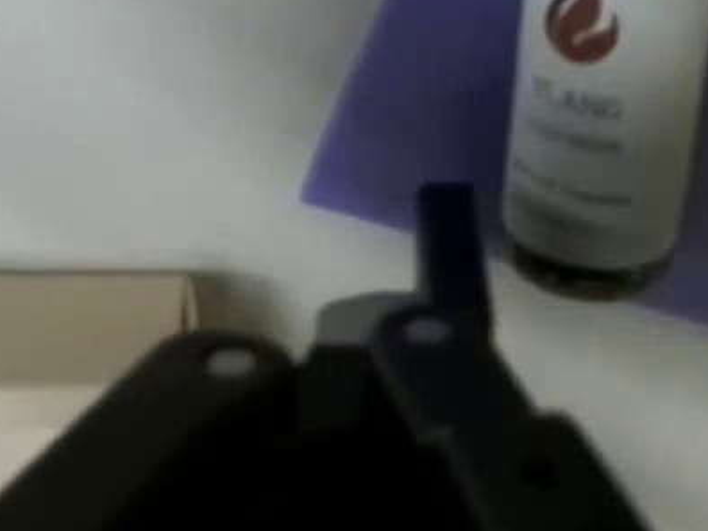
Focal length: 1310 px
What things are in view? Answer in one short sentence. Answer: There is a black gripper, a bottle with a pale label, a flat purple item, a tan box or tray and a white surface.
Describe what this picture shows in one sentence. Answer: A blurry close-up shows a dark gripper over a white surface, with a labelled bottle on something flat and purple at the upper right and the corner of a tan box or tray at the left.
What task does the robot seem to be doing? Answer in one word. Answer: Grasping
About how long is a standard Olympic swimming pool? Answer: 50 metres
How far does the camera sit from the small bottle at (623, 31)? Answer: 15.6cm.
